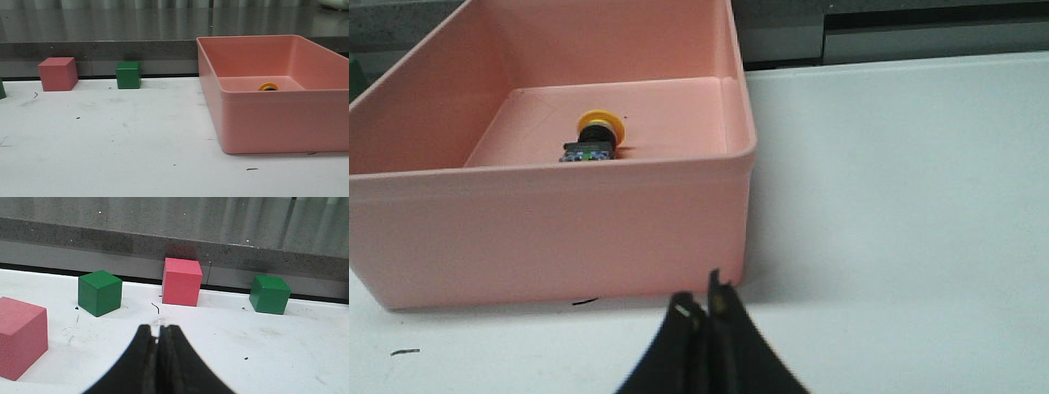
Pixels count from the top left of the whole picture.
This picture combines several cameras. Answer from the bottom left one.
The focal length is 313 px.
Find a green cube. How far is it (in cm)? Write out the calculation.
Location: (99, 292)
Endpoints: (100, 270), (100, 316)
Apparent size = 316 - 270 = 46 px
Actual size ≈ 7.2 cm
Distance from the camera = focal length * actual size / apparent size = 313 * 7.2 / 46 = 49.0 cm
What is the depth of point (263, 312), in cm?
53.6
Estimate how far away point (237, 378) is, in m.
0.382
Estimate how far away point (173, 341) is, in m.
0.100
